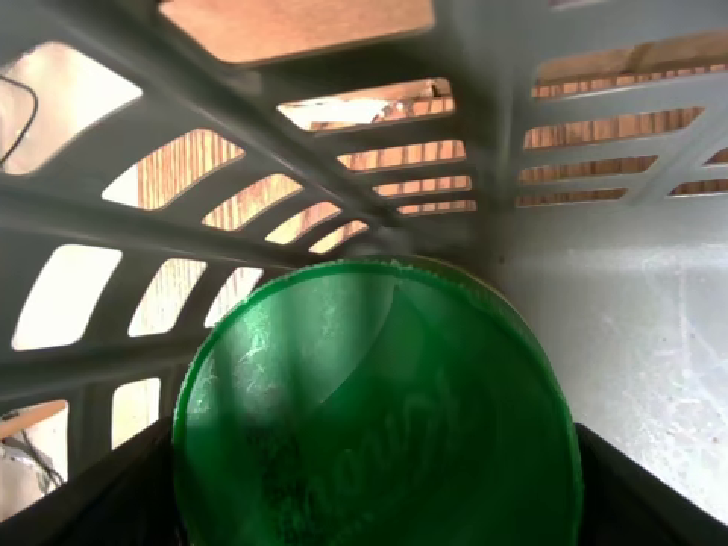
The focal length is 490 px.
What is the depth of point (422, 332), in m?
0.079
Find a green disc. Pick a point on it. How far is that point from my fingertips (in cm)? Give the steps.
Where the fingertips would meet: at (365, 449), depth ≈ 9.5 cm
Green disc: at (376, 410), depth ≈ 8.0 cm
Forward = object depth − fingertip depth = 8.0 − 9.5 = -1.5 cm
Right of the fingertips ≈ 0.2 cm
Down from the fingertips ≈ -1.2 cm
Straight-line distance = √(forward² + right² + down²) = √((-1.5)² + 0.2² + (-1.2)²) = 1.9 cm
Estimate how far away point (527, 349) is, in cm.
7.7
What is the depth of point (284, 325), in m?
0.082
